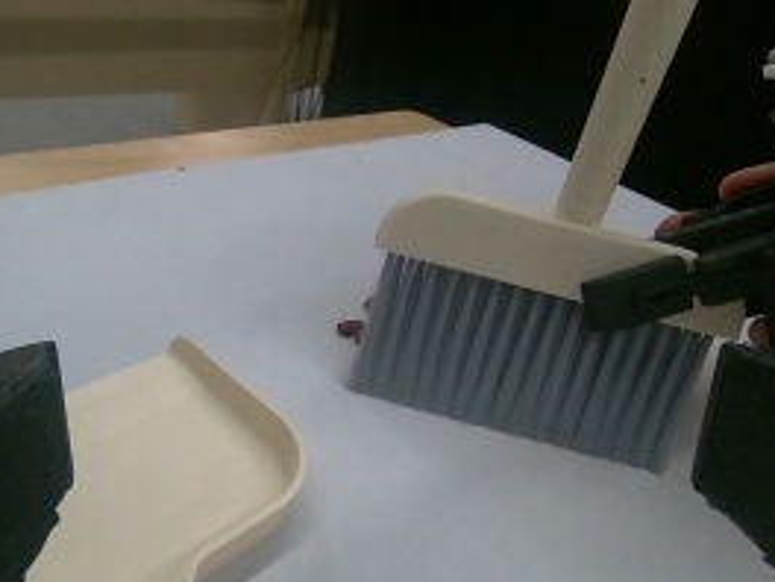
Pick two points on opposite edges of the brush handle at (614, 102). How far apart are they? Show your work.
True size ≈ 2.0 cm
Opposite edges: (597, 95), (645, 116)
Size in pixels = √((645 − 597)² + (116 − 95)²) = 52 px
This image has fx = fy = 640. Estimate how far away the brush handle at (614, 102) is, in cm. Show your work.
Depth = focal length × true size ÷ size in pixels = 640 × 2.0 ÷ 52 = 24.6 cm
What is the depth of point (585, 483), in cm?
27.6
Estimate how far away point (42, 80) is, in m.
1.41
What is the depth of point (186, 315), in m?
0.32
